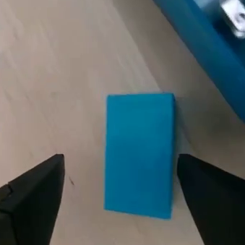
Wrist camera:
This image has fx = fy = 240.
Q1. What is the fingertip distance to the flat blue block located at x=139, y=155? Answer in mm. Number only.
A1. 10

